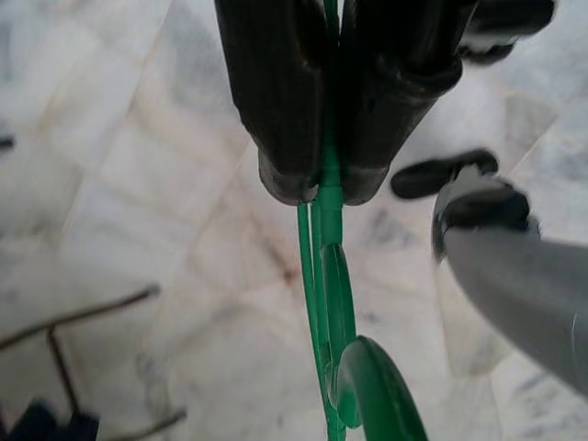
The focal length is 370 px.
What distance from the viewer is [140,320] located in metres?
0.869

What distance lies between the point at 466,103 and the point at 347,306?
2.121 ft

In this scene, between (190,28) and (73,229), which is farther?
(73,229)

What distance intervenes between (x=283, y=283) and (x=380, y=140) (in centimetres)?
73.6

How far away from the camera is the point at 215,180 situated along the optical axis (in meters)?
0.726

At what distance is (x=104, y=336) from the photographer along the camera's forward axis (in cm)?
89.5

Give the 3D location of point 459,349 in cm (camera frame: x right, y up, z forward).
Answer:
(36.3, -27.2, 79.8)

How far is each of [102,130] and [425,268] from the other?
27.50 inches

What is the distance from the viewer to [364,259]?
738mm

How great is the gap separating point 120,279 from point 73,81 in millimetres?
426

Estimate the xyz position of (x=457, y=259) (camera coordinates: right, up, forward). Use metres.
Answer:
(0.135, -0.029, 0.304)

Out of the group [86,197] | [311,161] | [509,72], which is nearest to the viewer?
[311,161]

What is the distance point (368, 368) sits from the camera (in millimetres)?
64

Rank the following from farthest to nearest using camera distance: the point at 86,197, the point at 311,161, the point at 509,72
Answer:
the point at 86,197 > the point at 509,72 > the point at 311,161

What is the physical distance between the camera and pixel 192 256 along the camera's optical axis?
79.5 centimetres

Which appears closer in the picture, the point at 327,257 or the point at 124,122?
the point at 327,257

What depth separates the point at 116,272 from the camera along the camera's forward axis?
843 millimetres

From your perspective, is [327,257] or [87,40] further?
[87,40]

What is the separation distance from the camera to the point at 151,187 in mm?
756

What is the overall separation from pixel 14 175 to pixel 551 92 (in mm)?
1071

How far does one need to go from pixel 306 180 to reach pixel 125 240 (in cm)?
82.7

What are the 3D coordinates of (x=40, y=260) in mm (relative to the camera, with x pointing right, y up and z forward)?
(-594, -84, 864)

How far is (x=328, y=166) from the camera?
0.253 ft
